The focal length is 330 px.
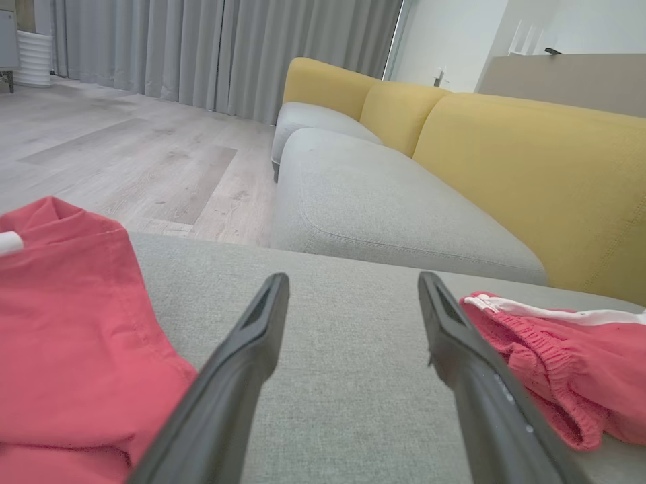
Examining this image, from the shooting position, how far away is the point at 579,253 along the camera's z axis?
25.45 inches

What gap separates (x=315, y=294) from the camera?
0.995 feet

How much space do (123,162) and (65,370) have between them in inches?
65.17

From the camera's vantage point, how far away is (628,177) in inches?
22.82

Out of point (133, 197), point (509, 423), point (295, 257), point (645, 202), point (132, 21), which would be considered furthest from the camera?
point (132, 21)

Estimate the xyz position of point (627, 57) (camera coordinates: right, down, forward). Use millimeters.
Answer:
(925, -568, 909)

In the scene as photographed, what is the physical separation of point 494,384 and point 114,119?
8.620ft

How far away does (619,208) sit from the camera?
58.7cm

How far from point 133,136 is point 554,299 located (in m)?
2.169

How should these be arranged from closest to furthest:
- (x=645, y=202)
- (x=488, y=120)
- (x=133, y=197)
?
(x=645, y=202) < (x=488, y=120) < (x=133, y=197)

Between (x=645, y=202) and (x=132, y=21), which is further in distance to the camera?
(x=132, y=21)

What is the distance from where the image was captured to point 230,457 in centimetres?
6.0

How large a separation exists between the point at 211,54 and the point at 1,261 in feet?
11.538

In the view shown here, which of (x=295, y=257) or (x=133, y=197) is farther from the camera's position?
(x=133, y=197)

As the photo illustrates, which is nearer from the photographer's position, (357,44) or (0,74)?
(0,74)

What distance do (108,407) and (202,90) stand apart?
360.3 cm

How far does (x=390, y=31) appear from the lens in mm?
3179

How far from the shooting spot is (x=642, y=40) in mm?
1094

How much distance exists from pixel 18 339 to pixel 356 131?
182.8cm

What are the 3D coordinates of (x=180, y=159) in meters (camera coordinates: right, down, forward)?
(-0.724, -0.421, 1.764)

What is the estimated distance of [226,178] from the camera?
5.460 ft

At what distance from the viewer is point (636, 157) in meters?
0.577

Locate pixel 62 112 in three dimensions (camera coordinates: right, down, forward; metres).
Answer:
(-1.535, -0.767, 2.053)
